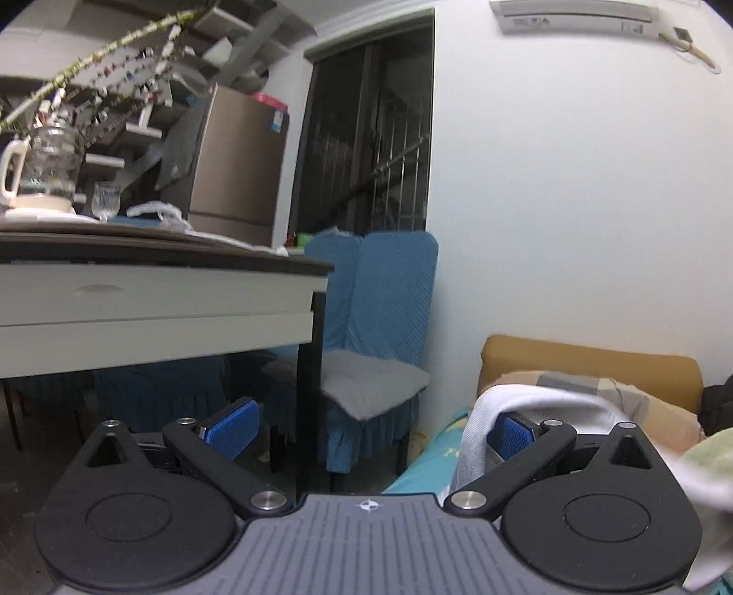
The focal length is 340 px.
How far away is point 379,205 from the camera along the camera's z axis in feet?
5.300

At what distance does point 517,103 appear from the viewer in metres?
1.101

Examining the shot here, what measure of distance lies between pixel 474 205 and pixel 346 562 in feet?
4.487

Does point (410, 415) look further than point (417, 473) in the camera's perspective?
Yes

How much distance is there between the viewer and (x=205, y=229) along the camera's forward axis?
153.9 centimetres

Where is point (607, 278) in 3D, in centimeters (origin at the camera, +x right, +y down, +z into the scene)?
(82.7, -13.9, 96.9)

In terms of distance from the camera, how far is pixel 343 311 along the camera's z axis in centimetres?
140.8

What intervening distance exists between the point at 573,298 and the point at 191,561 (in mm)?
1258

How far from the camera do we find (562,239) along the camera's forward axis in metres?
1.060

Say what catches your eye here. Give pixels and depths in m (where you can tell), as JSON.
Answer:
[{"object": "glass kettle", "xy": [46, 169]}, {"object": "white garment", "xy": [540, 402]}, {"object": "dark barred door", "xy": [366, 141], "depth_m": 1.636}, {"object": "white table", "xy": [150, 301], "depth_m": 0.462}, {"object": "teal sheet", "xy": [431, 461], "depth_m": 0.613}, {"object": "blue-covered chair", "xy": [376, 329], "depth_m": 1.272}]

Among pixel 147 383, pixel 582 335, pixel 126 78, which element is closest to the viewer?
pixel 147 383

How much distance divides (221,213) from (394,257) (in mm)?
973

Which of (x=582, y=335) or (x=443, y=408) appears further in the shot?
(x=443, y=408)

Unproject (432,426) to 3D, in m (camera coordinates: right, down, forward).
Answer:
(0.268, 0.454, 1.363)

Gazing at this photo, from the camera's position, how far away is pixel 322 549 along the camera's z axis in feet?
0.152

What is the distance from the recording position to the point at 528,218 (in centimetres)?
112.9

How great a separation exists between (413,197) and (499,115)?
1.794 feet

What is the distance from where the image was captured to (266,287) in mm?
672
